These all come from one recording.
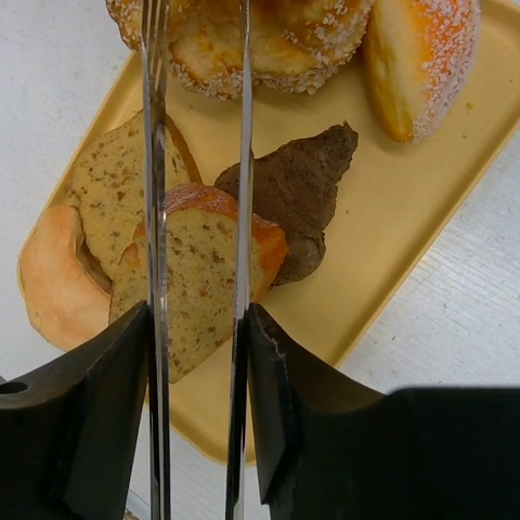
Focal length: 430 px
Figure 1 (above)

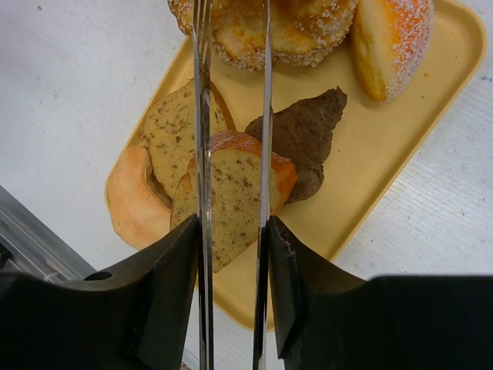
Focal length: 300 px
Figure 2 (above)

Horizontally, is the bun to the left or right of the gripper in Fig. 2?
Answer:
right
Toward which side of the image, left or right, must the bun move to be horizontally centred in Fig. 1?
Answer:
left
